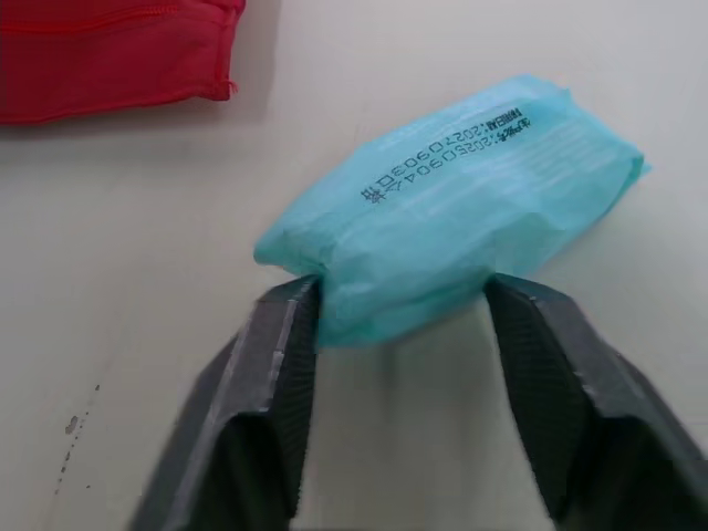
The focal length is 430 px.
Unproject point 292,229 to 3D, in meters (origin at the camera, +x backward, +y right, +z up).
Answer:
(-0.099, -0.015, 0.008)

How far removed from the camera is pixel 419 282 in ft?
0.307

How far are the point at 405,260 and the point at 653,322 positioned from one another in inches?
2.42

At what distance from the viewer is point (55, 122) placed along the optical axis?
15.9 cm

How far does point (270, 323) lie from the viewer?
0.246 feet

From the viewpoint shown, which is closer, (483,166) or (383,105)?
(483,166)

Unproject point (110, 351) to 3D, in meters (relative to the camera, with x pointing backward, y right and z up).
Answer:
(-0.114, -0.066, -0.023)

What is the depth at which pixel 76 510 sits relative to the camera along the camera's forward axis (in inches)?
3.76

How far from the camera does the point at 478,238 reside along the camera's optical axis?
0.320 ft

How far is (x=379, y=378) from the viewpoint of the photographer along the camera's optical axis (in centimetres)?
9.8

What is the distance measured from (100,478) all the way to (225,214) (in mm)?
76

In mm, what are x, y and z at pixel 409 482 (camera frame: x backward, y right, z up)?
(-89, 11, -46)

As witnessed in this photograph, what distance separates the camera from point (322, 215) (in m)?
0.099

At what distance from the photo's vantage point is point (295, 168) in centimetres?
13.7

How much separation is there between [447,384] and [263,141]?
0.100 meters

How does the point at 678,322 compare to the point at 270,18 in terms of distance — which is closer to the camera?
the point at 678,322

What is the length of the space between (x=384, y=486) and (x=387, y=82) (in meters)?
0.130

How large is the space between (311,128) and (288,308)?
0.282 ft

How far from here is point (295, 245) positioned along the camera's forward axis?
3.90 inches

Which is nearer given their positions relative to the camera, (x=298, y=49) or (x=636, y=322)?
(x=636, y=322)

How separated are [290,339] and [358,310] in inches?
0.95
